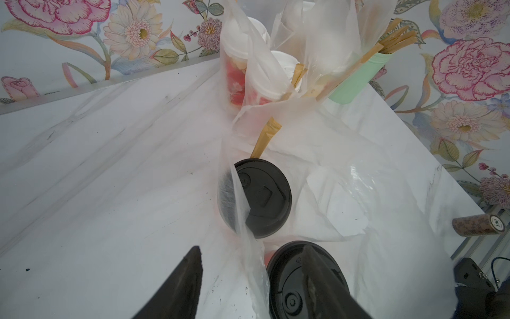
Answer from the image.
**What's the forward offset of the bagged stick at pixel (x=266, y=138) from the fingertips along the tool axis in mm?**
122

**What direction, left or right, puts the gripper in line with the bagged stick at pixel (x=266, y=138)?**
right

